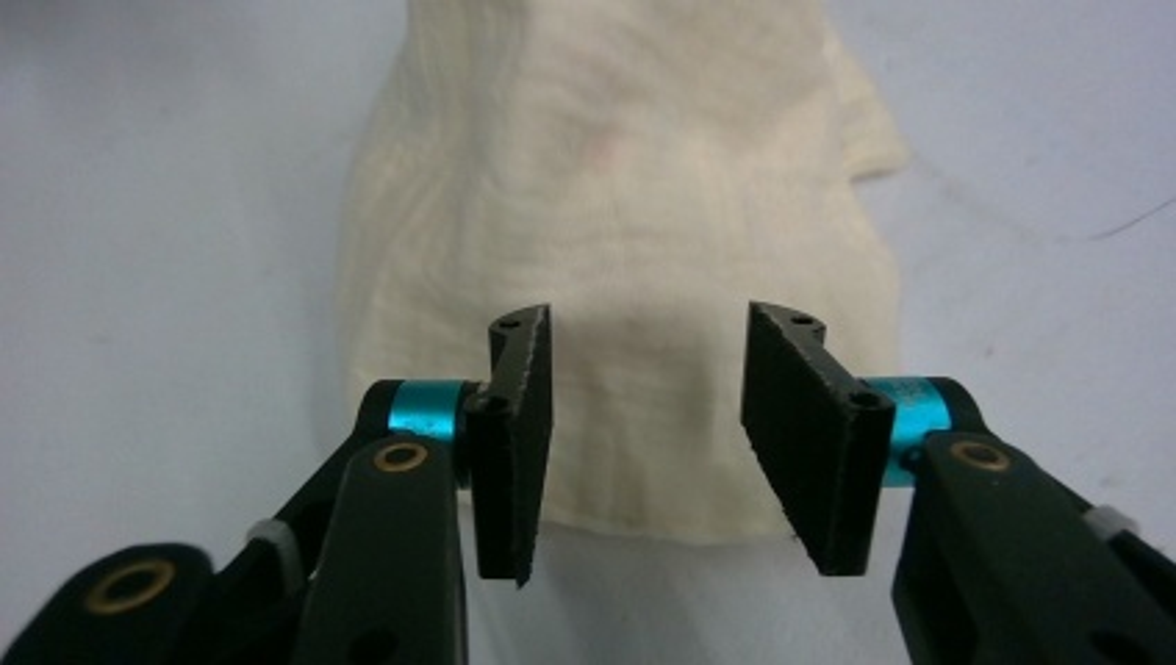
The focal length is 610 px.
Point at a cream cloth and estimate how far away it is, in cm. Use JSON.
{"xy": [683, 178], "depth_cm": 16.1}
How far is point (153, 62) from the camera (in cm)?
20.3
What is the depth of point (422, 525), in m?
0.058
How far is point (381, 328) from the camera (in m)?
0.144
